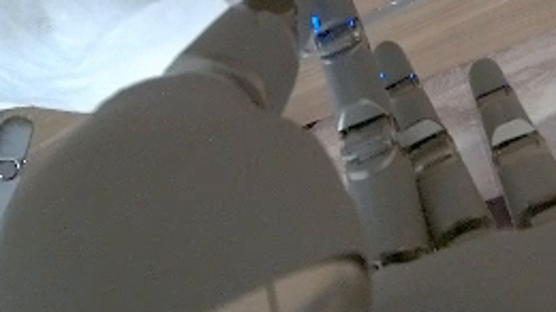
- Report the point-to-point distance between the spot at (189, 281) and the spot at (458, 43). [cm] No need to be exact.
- Around 41 centimeters.
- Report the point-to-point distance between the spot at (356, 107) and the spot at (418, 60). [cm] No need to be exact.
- Around 34 centimeters.
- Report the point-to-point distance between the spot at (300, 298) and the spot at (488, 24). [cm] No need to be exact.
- Around 38 centimeters.
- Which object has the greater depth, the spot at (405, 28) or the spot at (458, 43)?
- The spot at (458, 43) is deeper.
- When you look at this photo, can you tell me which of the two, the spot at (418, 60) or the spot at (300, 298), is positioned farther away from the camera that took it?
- Probably the spot at (418, 60).
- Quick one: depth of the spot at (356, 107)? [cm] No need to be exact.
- Roughly 13 centimeters from the viewpoint.
